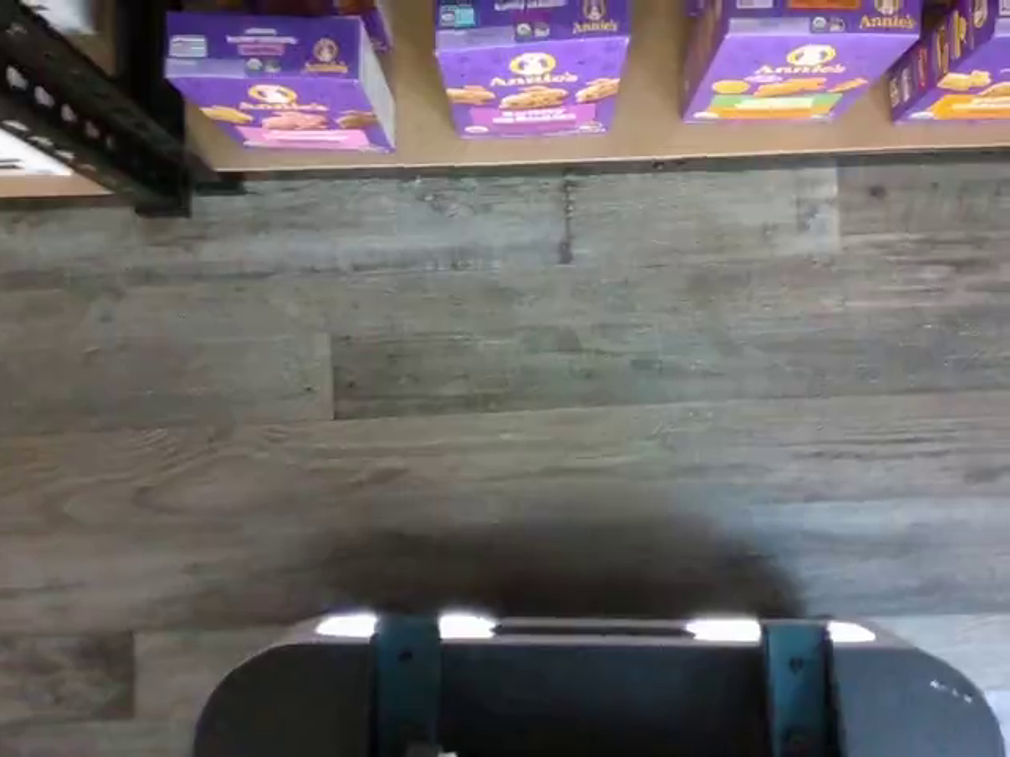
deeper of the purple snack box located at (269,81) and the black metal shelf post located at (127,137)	The black metal shelf post.
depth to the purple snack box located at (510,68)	0.710m.
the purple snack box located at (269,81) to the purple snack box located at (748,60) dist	0.353m.
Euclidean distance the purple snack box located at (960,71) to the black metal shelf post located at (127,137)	0.680m.
